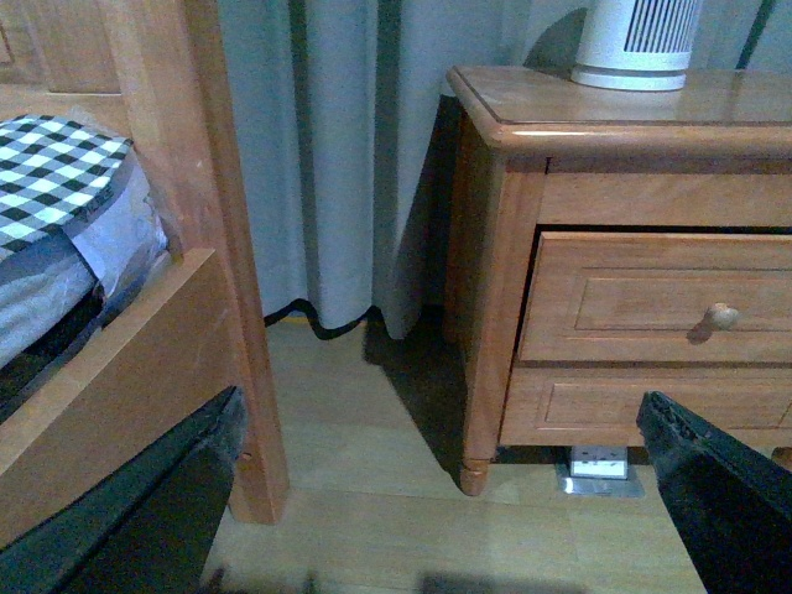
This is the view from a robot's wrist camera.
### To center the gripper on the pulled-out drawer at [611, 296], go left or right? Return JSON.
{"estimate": "right"}

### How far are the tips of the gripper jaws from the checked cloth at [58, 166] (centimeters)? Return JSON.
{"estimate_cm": 33.5}

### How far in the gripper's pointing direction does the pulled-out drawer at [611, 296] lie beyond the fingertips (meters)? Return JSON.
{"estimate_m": 0.327}

